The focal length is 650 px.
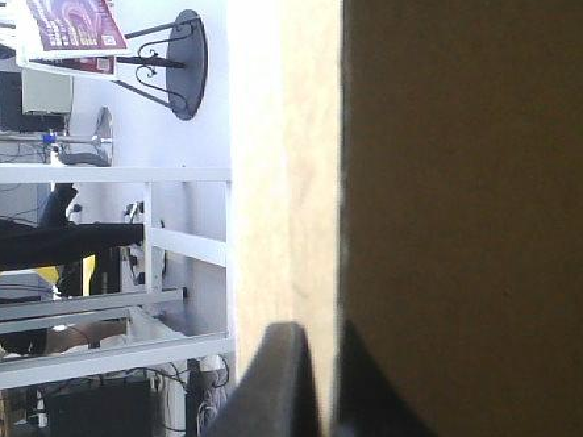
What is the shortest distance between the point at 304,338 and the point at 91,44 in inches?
88.94

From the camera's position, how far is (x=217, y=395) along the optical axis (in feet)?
7.807

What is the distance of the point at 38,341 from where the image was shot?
293.3 centimetres

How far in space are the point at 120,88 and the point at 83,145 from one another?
1.730 feet

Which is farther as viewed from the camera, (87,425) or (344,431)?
(87,425)

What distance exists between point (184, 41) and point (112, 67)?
0.334 meters

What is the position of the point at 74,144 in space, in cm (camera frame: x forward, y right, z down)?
(359.2, -118.6, -40.9)

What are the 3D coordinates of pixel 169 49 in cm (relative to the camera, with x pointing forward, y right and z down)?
(262.4, -49.3, -68.4)

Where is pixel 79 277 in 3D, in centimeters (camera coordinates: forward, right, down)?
(339.0, -108.5, 29.9)

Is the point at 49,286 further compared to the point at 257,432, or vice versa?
the point at 49,286

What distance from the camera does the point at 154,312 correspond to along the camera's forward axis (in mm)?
2846

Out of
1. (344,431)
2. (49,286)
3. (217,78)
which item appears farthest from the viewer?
(49,286)

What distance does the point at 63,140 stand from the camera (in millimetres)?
3584

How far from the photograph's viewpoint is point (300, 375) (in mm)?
99

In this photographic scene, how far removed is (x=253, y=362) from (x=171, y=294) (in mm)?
2646

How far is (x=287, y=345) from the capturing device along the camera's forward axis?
0.106 metres

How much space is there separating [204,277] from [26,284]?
4.976 feet

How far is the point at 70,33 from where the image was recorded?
2.162 meters

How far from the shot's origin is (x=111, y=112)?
339.0cm

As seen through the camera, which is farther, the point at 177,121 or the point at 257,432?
the point at 177,121

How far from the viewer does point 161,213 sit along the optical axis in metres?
2.740

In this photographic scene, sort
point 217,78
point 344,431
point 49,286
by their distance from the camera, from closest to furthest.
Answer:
point 344,431, point 217,78, point 49,286

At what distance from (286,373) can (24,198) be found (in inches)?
116.47
